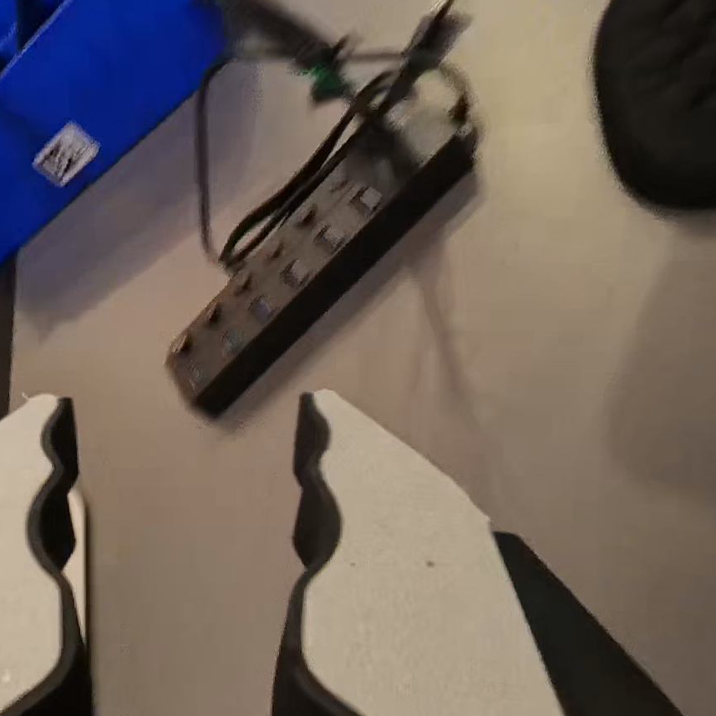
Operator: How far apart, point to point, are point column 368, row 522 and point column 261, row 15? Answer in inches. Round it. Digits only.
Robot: 8
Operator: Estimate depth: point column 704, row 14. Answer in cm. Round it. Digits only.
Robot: 30
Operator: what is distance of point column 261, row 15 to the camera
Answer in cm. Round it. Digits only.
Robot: 24
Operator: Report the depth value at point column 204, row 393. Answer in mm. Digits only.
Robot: 328
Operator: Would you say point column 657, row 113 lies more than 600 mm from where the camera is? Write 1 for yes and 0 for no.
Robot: 0
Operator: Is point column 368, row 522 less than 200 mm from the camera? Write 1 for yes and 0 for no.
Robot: 1
